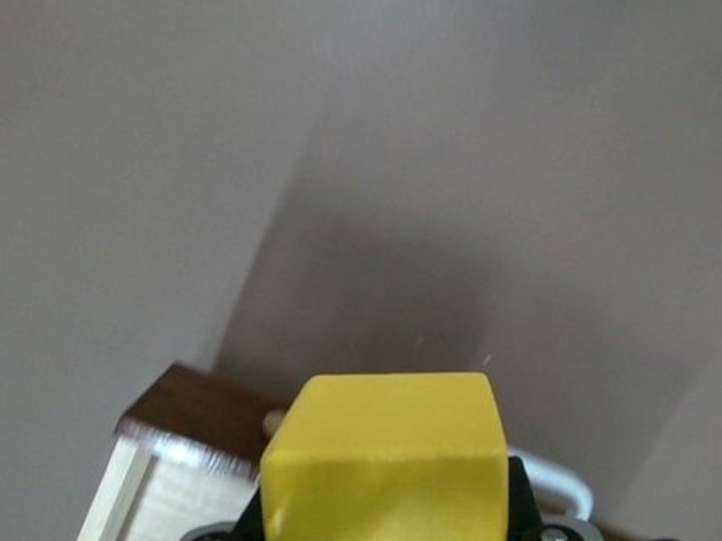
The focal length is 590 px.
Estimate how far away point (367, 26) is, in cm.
38.1
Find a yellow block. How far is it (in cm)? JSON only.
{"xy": [382, 467], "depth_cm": 11.2}
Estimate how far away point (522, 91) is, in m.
0.40
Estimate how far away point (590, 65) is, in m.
0.40
